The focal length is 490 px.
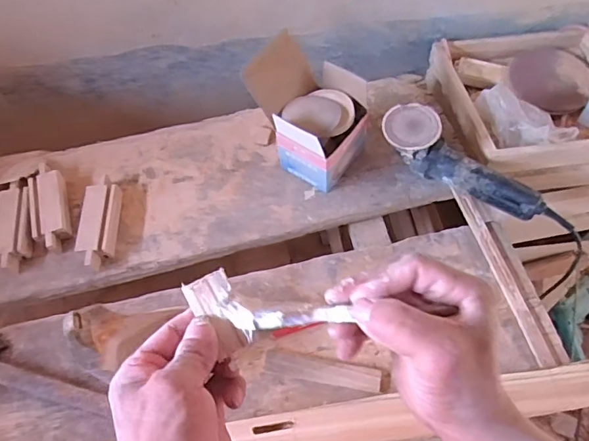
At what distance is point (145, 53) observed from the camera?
1089 mm

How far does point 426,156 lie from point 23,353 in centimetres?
73.7

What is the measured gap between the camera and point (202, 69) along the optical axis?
1.14 metres

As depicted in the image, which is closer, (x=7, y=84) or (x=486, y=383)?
(x=486, y=383)

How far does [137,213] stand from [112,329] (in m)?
0.26

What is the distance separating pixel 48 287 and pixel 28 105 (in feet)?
2.03

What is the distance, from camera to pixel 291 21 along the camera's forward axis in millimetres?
1029

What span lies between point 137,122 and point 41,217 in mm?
508

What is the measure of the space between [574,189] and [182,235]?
0.76m

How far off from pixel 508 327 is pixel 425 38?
2.163 ft

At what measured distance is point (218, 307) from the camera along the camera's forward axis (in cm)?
32.1

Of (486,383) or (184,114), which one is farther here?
(184,114)

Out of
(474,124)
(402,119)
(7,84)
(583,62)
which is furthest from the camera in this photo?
(7,84)

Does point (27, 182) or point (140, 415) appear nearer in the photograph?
point (140, 415)

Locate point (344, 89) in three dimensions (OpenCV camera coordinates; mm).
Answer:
(84, -223, 830)

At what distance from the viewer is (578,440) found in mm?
1263

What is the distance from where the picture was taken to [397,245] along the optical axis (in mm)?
835

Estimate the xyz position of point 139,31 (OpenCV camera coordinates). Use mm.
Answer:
(-320, -391, 1010)

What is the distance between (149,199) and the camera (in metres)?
0.90

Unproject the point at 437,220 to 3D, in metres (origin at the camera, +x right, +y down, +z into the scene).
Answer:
(0.313, -0.001, 1.069)

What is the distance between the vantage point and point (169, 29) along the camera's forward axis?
3.286ft

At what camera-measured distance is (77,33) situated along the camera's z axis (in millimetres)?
1021

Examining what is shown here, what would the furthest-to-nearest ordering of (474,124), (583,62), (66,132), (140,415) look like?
(66,132)
(583,62)
(474,124)
(140,415)
